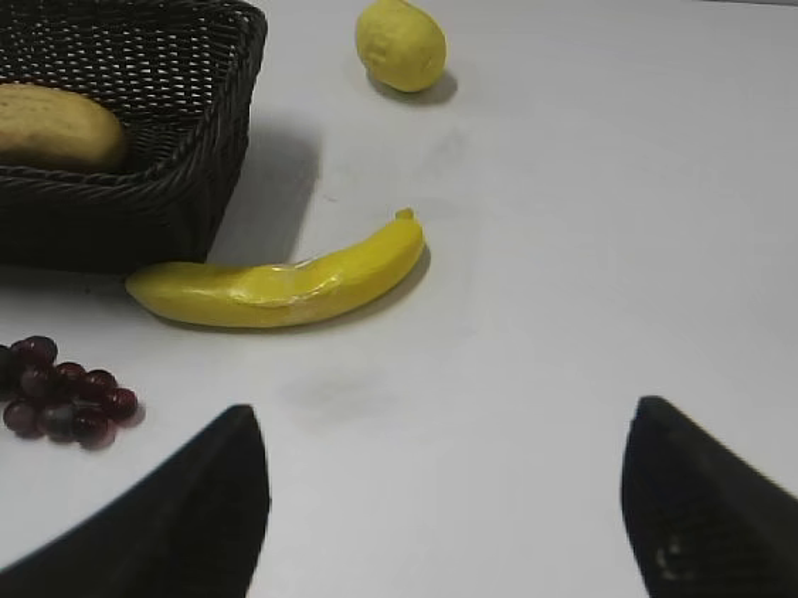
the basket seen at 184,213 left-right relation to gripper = left
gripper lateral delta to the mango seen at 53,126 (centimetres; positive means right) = -23
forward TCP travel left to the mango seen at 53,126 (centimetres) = 33
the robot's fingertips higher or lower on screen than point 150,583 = higher
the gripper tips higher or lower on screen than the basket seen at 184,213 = lower
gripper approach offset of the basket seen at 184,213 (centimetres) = 28
